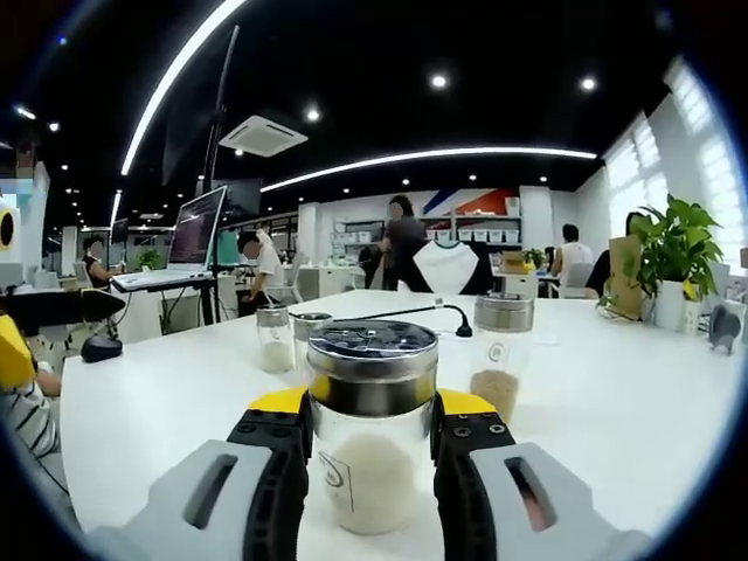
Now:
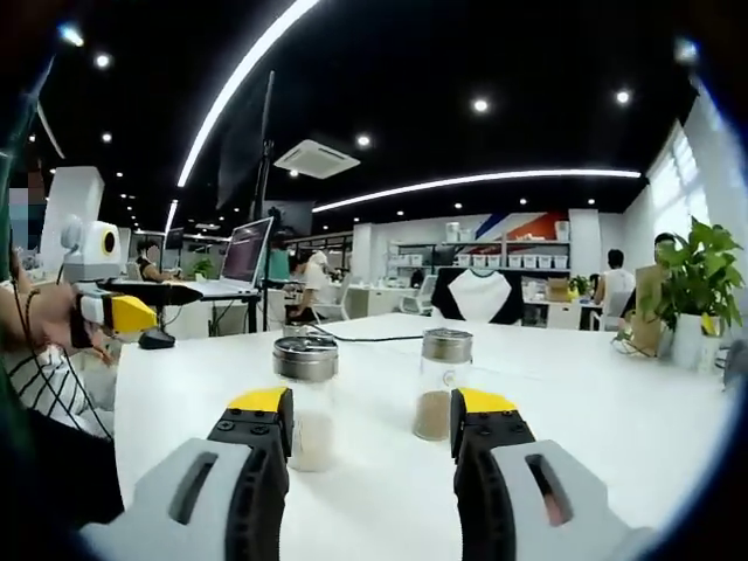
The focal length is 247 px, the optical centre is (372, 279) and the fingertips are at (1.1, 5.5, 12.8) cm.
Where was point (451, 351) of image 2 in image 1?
[517, 317]
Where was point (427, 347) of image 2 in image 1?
[479, 316]
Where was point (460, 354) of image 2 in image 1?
[525, 321]
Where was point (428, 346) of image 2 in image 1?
[481, 315]
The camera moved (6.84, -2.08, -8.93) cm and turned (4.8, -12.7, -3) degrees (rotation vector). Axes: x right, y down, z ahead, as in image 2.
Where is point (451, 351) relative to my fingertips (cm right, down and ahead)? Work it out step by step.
Match in image 1: (517, 317)
Lens distortion: too large to triangulate
Estimated depth ≈ 22.5 cm
Right of the camera ≈ 7.8 cm
Down from the camera ≈ 7.0 cm
From the fingertips = (right, down, depth) - fingertips = (7.8, 7.0, 22.5) - (1.1, 5.5, 12.8) = (6.7, 1.5, 9.7) cm
Between the fingers? no
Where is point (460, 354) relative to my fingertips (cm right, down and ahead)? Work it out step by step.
Match in image 1: (525, 321)
Lens distortion: too large to triangulate
Estimated depth ≈ 22.3 cm
Right of the camera ≈ 8.7 cm
Down from the camera ≈ 7.4 cm
From the fingertips = (right, down, depth) - fingertips = (8.7, 7.4, 22.3) - (1.1, 5.5, 12.8) = (7.6, 1.9, 9.5) cm
Between the fingers? no
